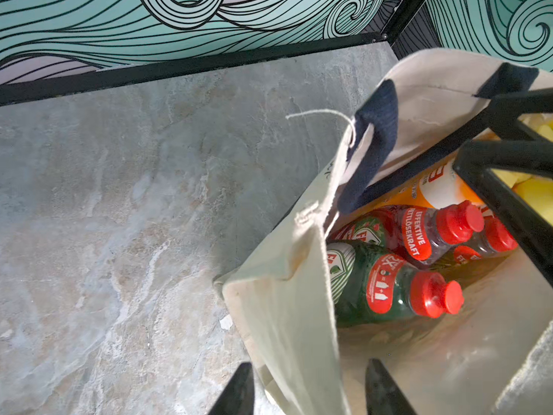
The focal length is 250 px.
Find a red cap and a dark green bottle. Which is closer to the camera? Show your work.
Red cap: at (435, 296), depth ≈ 18.3 cm
Dark green bottle: at (382, 290), depth ≈ 20.7 cm
Depths: 18.3 < 20.7
Closer to the camera: red cap
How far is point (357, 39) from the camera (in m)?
0.557
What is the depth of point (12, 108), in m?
0.276
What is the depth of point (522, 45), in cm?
46.0
